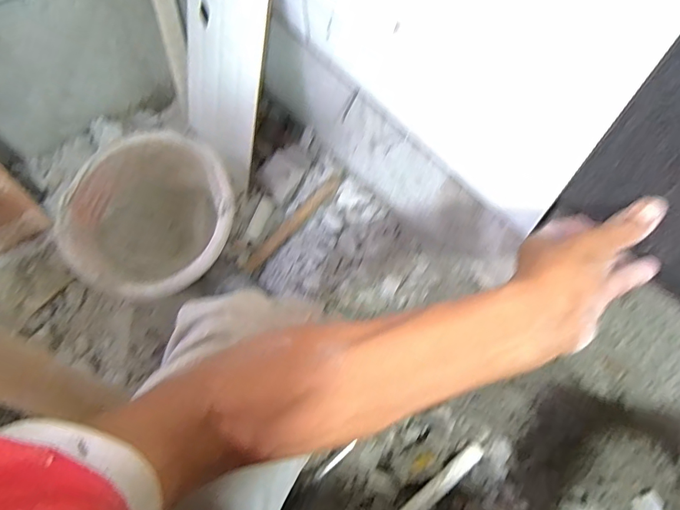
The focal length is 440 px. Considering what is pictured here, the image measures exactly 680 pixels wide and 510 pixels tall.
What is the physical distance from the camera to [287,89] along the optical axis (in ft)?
2.71

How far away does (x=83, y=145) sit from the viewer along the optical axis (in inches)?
37.34

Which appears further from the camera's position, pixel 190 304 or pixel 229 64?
pixel 229 64

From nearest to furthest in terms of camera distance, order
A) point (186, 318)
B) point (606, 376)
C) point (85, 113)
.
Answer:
point (186, 318) < point (606, 376) < point (85, 113)

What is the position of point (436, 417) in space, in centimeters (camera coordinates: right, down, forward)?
(13.8, 23.3, 63.3)

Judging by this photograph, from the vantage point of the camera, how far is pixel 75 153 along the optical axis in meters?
0.93

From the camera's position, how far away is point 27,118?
0.87 metres

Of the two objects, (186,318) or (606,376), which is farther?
(606,376)

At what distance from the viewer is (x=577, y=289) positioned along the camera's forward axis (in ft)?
0.94

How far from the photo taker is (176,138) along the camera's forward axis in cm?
71.5

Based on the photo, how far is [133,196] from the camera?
73.7 cm

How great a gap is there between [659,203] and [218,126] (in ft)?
2.38

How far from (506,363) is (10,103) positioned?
992 millimetres

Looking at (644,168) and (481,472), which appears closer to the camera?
(644,168)

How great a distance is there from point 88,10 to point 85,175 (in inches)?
14.82

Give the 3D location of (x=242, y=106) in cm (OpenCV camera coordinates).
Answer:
(-16.2, -24.7, 72.0)

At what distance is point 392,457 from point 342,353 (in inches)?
15.98

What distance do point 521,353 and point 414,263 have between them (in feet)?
1.55

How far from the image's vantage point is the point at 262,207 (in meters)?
0.82

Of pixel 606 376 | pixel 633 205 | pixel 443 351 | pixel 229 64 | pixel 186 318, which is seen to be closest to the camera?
pixel 443 351

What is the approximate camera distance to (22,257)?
79.5 centimetres

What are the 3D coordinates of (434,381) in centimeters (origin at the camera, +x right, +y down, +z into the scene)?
(6.1, 8.2, 28.5)

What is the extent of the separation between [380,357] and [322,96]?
1.897ft
